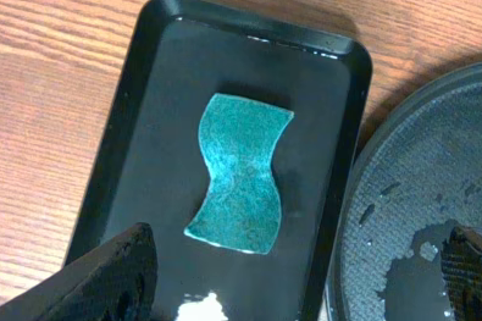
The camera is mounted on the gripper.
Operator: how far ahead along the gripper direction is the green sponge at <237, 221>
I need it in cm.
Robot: 16.1 centimetres
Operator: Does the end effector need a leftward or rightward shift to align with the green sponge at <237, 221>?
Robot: Left
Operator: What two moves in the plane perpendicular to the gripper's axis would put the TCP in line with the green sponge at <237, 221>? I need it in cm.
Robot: 4.7 centimetres left, 14.0 centimetres down
